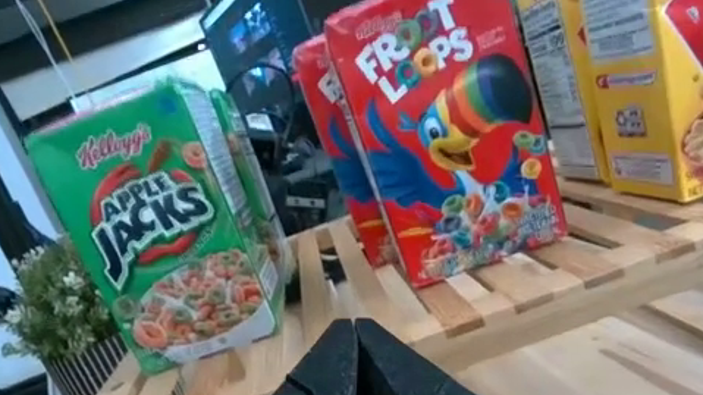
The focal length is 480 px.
Q: Measure the width of the green box located at (x=132, y=160) from the image.
A: About 0.081 metres.
Q: which is deeper the potted plant or the yellow box located at (x=680, y=43)
A: The potted plant.
Q: What is the depth value of the red box located at (x=426, y=47)?
A: About 0.193 metres.
Q: Compute the real length of the green box located at (x=132, y=160).
A: About 0.121 metres.
